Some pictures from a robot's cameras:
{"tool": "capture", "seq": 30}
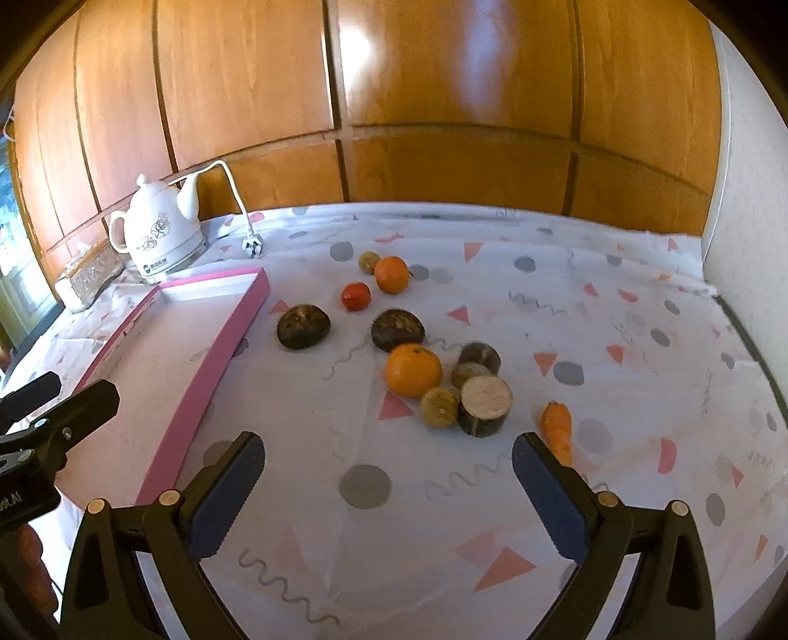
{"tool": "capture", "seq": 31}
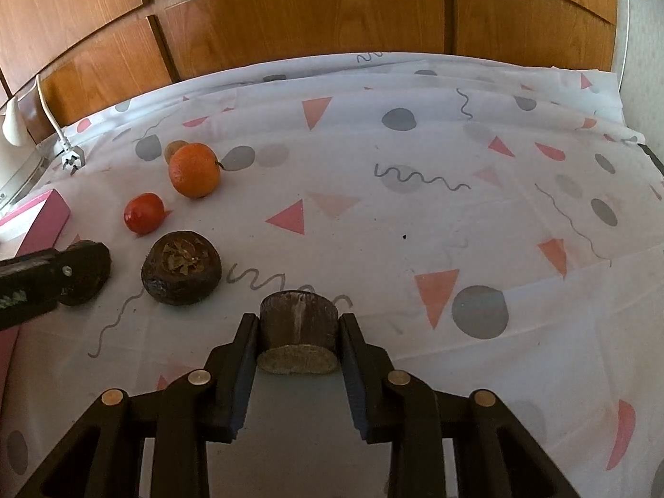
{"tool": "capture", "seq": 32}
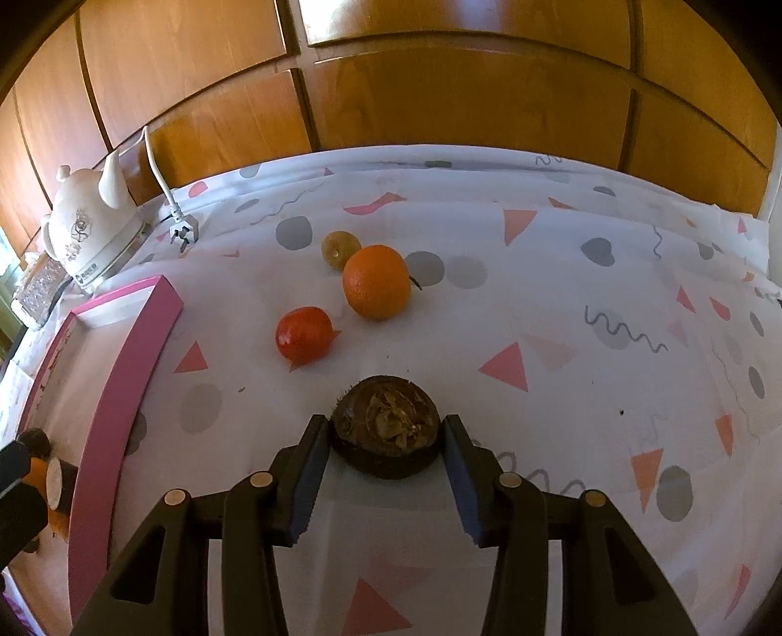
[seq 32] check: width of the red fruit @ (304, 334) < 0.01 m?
No
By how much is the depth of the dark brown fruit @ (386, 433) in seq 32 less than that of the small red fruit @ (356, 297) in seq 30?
0.18 m
